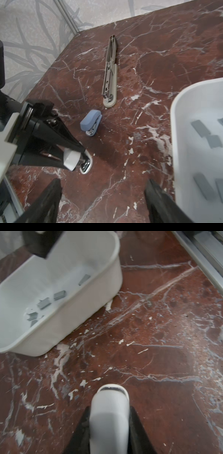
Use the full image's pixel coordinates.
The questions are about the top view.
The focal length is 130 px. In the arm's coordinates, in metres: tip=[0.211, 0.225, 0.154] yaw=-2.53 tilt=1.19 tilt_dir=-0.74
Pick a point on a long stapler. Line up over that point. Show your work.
Long stapler: at (109, 77)
Where the gripper would land: (144, 201)
Gap right in the picture ≈ -0.030 m
Gap up in the picture ≈ 0.263 m
Picture right, in the arm's axes = (cos(yaw), sin(yaw)) = (cos(-2.53), sin(-2.53)) = (-0.819, -0.574)
Picture up, in the arm's axes = (-sin(yaw), cos(yaw)) = (0.574, -0.819)
Move = gap right * picture right + gap up * picture up = -0.030 * (-0.819, -0.574) + 0.263 * (0.574, -0.819) = (0.176, -0.198) m
Target = tip + move = (0.211, 0.225) + (0.176, -0.198) = (0.387, 0.027) m
Distance to move = sqrt(0.176^2 + (-0.198)^2) = 0.265 m
Already lined up (within 0.02 m)? 0.265 >= 0.02, so no
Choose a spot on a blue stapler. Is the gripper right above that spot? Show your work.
Blue stapler: at (91, 122)
Where the gripper would land: (144, 201)
Gap right in the picture ≈ -0.084 m
Gap up in the picture ≈ 0.143 m
Picture right, in the arm's axes = (cos(yaw), sin(yaw)) = (cos(-2.53), sin(-2.53)) = (-0.819, -0.574)
Picture up, in the arm's axes = (-sin(yaw), cos(yaw)) = (0.574, -0.819)
Move = gap right * picture right + gap up * picture up = -0.084 * (-0.819, -0.574) + 0.143 * (0.574, -0.819) = (0.151, -0.069) m
Target = tip + move = (0.211, 0.225) + (0.151, -0.069) = (0.362, 0.156) m
Distance to move = sqrt(0.151^2 + (-0.069)^2) = 0.166 m
Lined up (within 0.02 m)? 0.166 >= 0.02, so no
